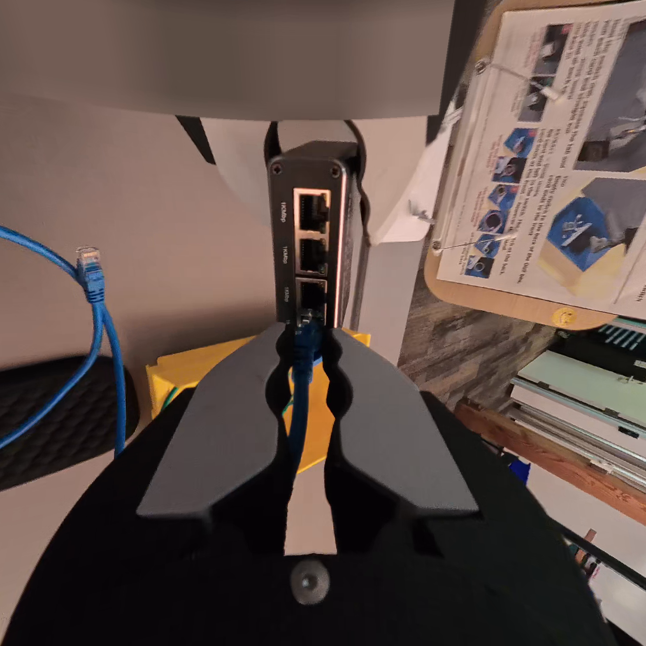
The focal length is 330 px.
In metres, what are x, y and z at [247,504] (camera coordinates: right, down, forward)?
(-0.016, 0.037, 0.064)

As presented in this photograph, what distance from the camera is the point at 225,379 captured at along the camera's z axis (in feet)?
0.319

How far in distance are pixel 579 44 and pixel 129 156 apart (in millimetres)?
461

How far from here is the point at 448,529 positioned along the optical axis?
0.059 meters

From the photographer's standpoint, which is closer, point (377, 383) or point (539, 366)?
point (377, 383)

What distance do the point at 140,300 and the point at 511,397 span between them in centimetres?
452.4

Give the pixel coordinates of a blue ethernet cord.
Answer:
[302, 383]

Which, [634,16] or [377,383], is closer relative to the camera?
[377,383]

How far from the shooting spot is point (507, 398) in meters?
4.164

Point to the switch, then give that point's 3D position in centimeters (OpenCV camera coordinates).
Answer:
(310,244), at (-0.5, -3.0, 13.3)

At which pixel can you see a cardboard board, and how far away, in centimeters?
(582, 148), 38.4 centimeters

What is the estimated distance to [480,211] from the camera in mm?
441

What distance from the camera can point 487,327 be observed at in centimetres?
295.0

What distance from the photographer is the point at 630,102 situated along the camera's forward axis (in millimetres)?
359

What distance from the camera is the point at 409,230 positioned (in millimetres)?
633

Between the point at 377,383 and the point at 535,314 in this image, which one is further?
the point at 535,314

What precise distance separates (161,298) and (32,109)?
186 mm

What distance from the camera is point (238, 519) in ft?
0.209

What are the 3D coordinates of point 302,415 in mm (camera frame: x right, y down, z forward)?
(-8, 35, 119)

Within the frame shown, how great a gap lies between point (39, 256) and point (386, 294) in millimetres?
528
